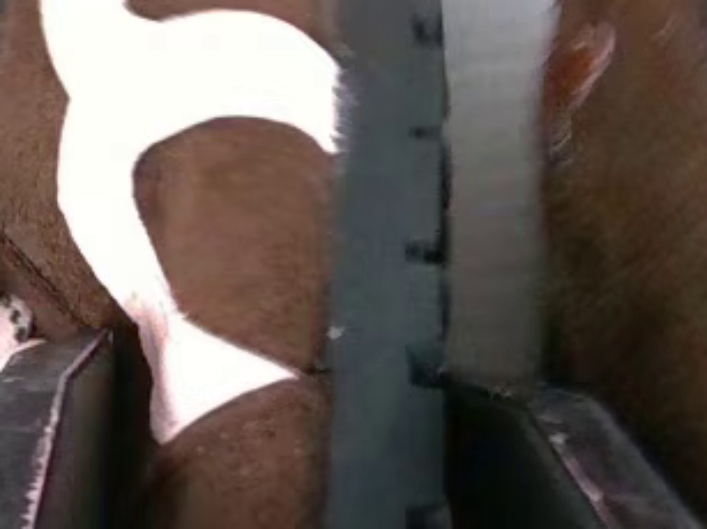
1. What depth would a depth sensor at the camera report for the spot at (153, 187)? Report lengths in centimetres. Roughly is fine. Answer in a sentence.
I'd say 9 cm.
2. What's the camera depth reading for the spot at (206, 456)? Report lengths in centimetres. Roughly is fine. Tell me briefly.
Approximately 8 cm.
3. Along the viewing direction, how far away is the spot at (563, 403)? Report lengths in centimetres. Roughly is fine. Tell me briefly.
Roughly 8 cm.
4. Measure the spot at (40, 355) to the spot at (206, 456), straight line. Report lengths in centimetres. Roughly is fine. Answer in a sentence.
My estimate is 2 cm.
